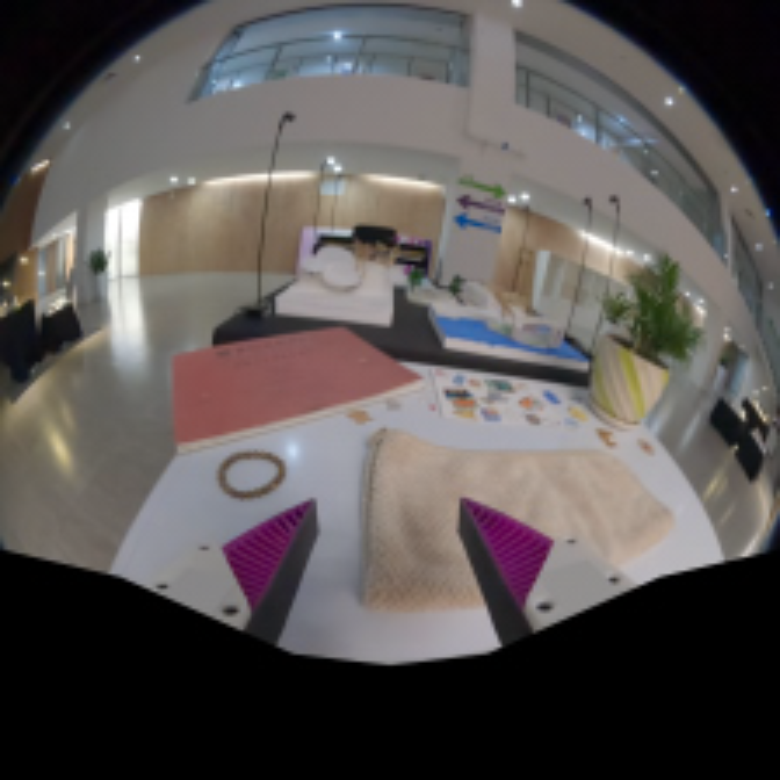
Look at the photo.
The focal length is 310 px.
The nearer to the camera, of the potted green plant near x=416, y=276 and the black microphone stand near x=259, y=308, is the black microphone stand.
